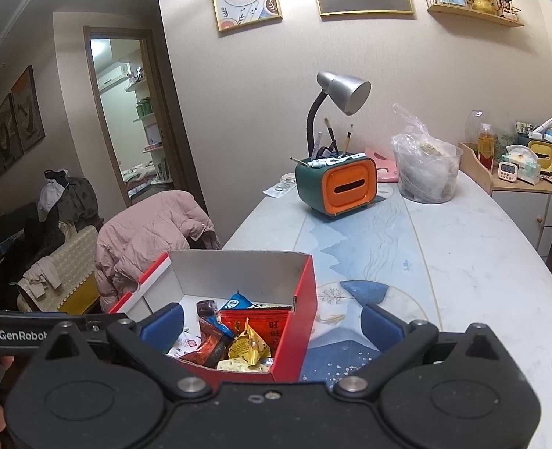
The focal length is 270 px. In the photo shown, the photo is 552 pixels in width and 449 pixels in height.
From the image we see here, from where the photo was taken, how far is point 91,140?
1640 mm

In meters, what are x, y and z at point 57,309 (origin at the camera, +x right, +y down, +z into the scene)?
(-1.334, 0.491, 1.204)

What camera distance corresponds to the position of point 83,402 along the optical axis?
0.126 ft

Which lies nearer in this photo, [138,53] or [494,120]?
[494,120]

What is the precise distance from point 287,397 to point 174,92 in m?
2.92

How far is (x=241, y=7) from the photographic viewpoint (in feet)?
2.92

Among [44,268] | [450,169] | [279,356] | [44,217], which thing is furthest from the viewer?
[44,217]

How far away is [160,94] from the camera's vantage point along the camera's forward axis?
237.4cm

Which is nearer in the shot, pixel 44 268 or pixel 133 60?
pixel 44 268

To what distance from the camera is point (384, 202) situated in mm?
758

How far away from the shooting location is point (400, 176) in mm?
764

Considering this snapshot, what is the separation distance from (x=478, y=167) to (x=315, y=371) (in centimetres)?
88.3

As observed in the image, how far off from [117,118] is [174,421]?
4152 millimetres

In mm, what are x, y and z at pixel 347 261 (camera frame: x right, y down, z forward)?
(146, 74, 543)

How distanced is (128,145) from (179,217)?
308.3 centimetres

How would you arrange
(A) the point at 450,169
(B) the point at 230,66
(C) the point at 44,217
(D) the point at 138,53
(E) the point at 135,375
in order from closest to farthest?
(E) the point at 135,375
(A) the point at 450,169
(B) the point at 230,66
(C) the point at 44,217
(D) the point at 138,53

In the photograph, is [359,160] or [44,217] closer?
[359,160]

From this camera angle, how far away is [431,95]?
882 mm

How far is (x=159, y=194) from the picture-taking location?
1.11 meters

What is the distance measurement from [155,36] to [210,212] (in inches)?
87.22

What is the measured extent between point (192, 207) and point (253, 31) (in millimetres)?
821

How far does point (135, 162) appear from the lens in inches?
157.51

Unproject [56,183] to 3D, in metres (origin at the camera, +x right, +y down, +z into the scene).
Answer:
(-1.573, -0.326, 1.485)
